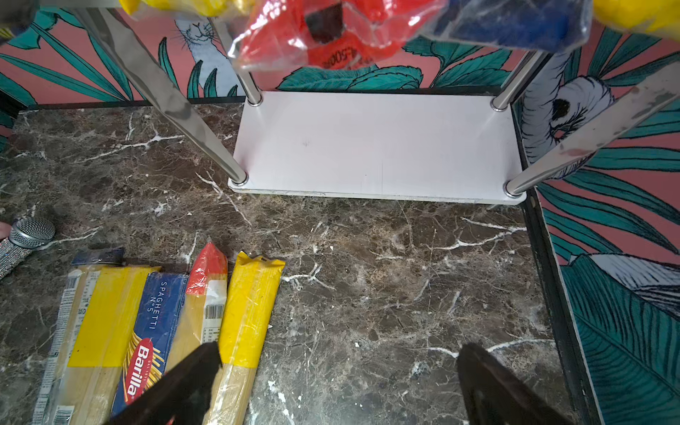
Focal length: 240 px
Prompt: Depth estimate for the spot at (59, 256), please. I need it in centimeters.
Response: 45.5cm

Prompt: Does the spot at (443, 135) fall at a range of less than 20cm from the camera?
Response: no

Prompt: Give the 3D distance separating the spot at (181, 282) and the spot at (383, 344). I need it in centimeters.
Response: 35.0cm

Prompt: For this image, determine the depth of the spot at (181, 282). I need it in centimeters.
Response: 40.2cm

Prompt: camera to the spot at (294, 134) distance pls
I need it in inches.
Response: 17.2in

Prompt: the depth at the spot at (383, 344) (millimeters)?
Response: 388mm

